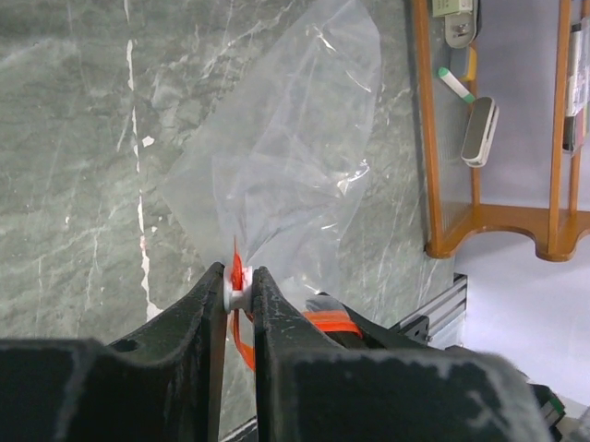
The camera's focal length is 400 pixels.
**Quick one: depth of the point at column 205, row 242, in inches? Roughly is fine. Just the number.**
12

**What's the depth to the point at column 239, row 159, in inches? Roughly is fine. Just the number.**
13

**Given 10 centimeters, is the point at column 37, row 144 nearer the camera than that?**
Nope.

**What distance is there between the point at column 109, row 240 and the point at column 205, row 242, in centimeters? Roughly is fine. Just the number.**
8

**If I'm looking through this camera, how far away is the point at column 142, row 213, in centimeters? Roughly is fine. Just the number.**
26

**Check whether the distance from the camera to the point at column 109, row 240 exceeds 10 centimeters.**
Yep.

